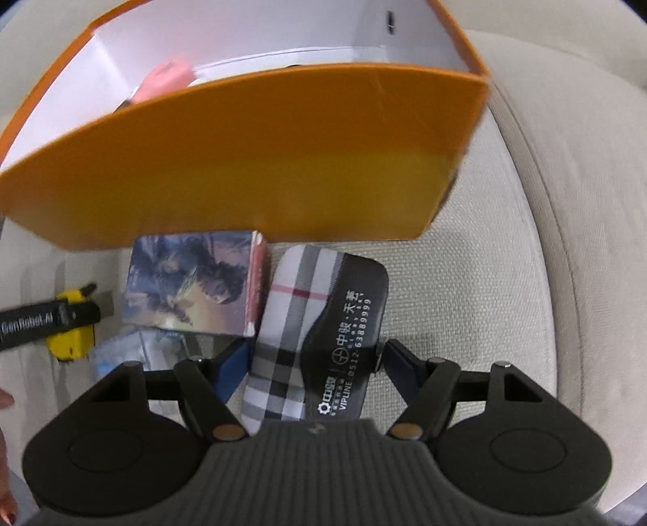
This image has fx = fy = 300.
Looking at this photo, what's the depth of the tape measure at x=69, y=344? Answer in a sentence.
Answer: The distance from the camera to the tape measure at x=69, y=344 comes out to 15.0 cm.
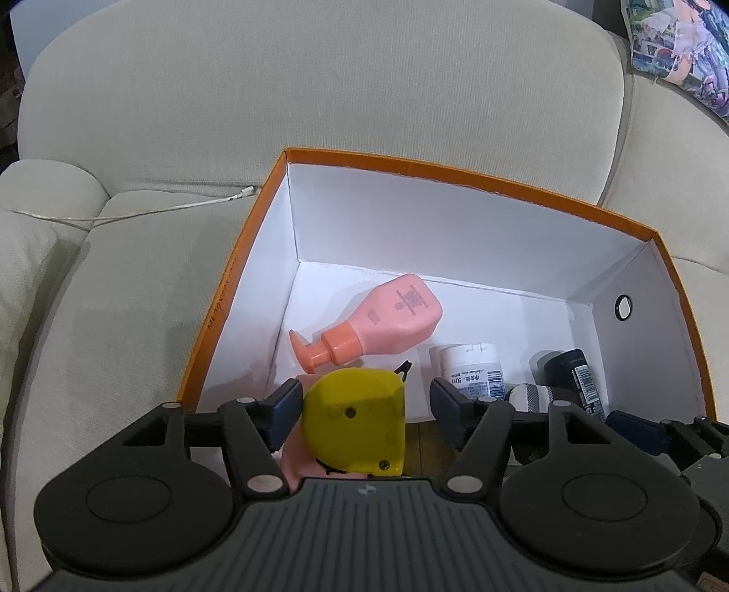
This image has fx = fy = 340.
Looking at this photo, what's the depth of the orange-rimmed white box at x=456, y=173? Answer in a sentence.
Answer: The distance from the camera to the orange-rimmed white box at x=456, y=173 comes out to 19.2 cm.
